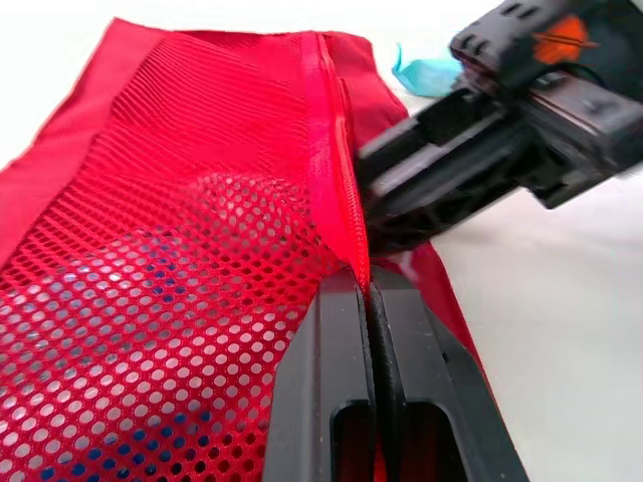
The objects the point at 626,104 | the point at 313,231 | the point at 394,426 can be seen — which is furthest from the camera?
the point at 313,231

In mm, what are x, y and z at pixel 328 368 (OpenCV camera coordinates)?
(1, 20, 62)

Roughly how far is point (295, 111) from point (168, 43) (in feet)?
0.311

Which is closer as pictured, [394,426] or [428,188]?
[394,426]

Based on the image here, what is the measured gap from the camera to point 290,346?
0.068 meters

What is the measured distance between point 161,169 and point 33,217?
47mm

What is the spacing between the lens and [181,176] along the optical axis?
15.4cm

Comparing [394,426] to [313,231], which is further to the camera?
[313,231]

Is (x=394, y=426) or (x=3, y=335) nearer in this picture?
(x=394, y=426)

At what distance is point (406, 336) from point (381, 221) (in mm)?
62

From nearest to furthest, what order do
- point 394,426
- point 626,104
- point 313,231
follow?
point 394,426 < point 626,104 < point 313,231

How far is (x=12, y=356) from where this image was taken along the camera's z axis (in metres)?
0.103

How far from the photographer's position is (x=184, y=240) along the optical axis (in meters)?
0.127

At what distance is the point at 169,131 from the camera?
0.178 metres

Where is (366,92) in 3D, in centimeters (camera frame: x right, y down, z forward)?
(2.2, -7.5, 20.0)

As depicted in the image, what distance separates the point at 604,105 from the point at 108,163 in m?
0.169

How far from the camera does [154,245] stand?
127 mm

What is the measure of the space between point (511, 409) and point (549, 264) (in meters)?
0.070

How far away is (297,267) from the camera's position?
116 mm

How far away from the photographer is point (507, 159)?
0.118 m

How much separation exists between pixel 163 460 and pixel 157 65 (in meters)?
0.191

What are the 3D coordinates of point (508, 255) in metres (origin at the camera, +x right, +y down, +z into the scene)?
(0.082, 0.006, 0.174)

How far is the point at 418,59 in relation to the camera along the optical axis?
9.30 inches
